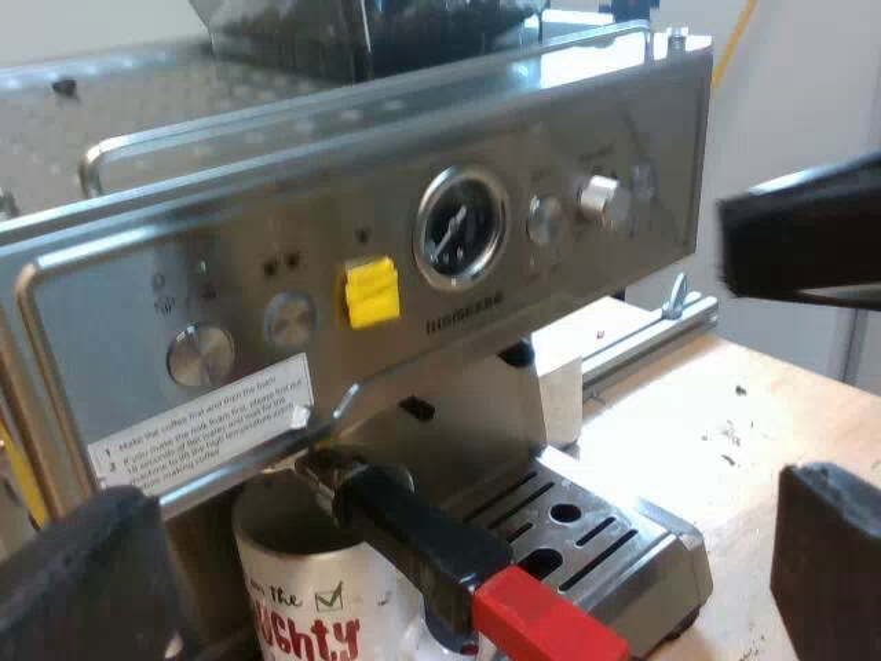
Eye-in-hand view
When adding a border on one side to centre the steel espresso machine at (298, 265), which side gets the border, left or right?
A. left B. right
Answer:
A
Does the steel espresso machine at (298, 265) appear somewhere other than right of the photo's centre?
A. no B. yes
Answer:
B
